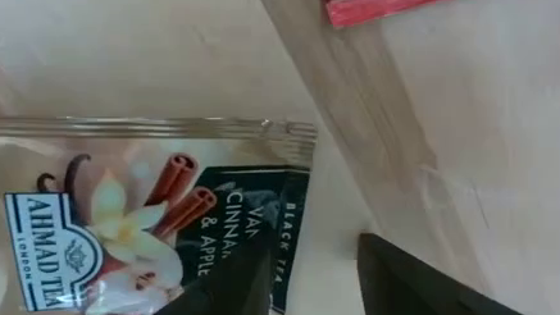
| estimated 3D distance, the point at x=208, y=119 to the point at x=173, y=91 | 0.8 centimetres. |
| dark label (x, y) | x=260, y=210 |
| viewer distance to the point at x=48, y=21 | 7.3 centimetres. |
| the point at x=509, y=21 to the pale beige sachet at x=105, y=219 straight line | 8.7 centimetres. |
